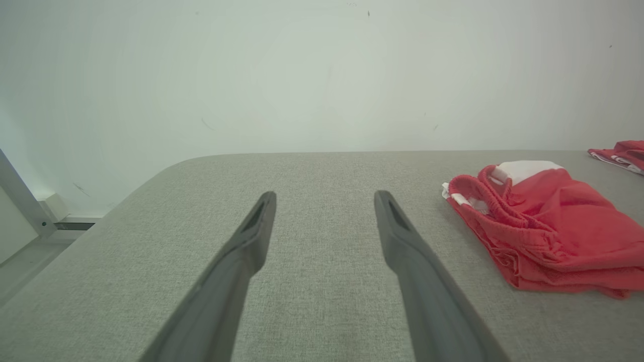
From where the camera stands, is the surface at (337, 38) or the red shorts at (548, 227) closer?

the red shorts at (548, 227)

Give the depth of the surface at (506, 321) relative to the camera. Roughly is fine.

19 centimeters

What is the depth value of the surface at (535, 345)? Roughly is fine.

17 centimeters

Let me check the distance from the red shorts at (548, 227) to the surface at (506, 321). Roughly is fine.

9 centimeters

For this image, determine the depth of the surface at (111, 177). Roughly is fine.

70 centimeters

